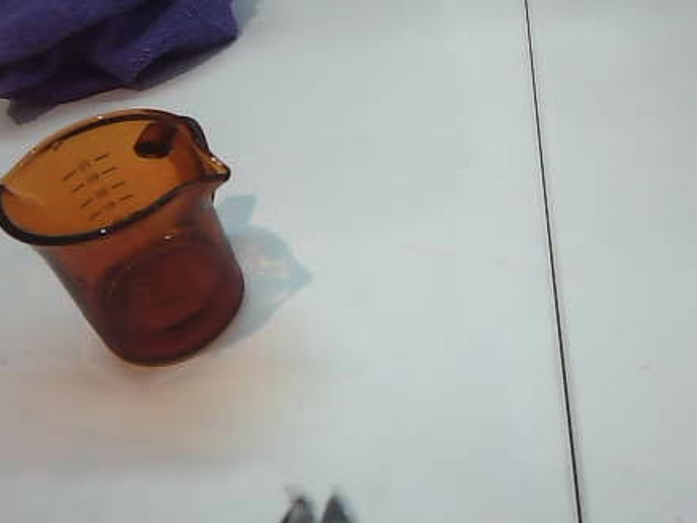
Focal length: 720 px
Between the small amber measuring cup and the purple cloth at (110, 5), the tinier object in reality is the small amber measuring cup.
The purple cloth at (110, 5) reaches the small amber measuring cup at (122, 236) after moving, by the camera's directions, 6.0 cm right, 10.7 cm down and 14.9 cm back.
